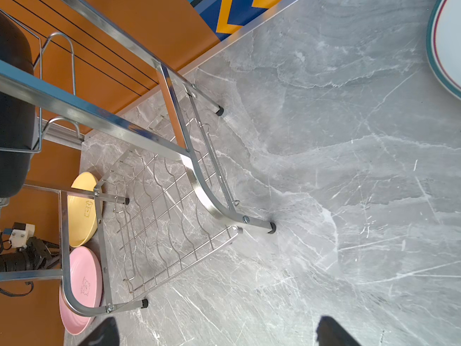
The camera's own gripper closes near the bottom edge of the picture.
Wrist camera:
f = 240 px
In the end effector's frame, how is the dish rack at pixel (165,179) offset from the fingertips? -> left by 10.6 cm / down by 11.9 cm / forward by 40.9 cm
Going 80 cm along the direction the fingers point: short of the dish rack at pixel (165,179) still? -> nope
